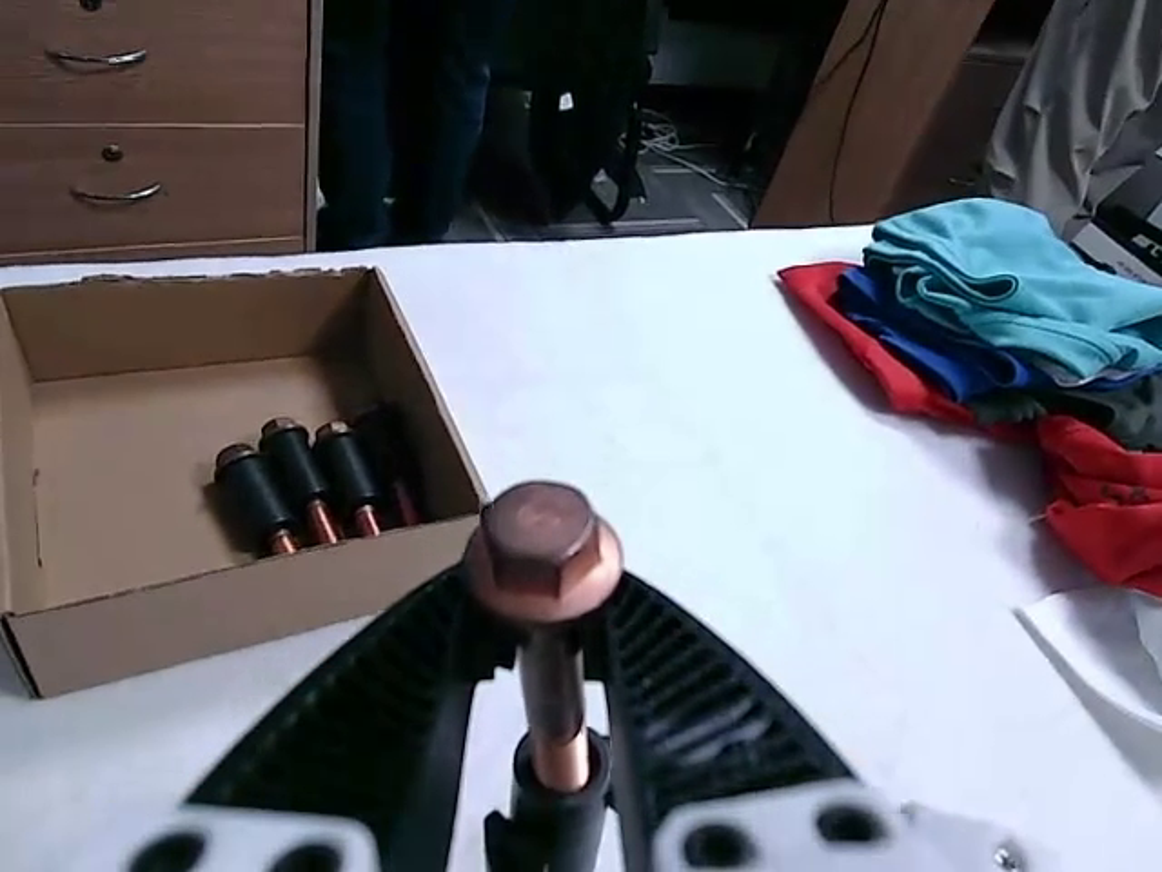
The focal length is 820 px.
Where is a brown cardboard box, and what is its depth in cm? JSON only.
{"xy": [131, 376], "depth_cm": 37.5}
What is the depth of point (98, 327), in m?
0.35
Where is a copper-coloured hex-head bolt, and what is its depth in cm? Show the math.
Position in the image: (541, 558)
Edges: (493, 500), (584, 613)
Size in pixels = sqrt((584 - 493)^2 + (613 - 500)^2) = 145 px
Actual size ≈ 2.1 cm
Depth = focal length * actual size / size in pixels = 820 * 2.1 / 145 = 11.9 cm
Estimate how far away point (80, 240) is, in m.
1.32
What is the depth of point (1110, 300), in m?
0.50
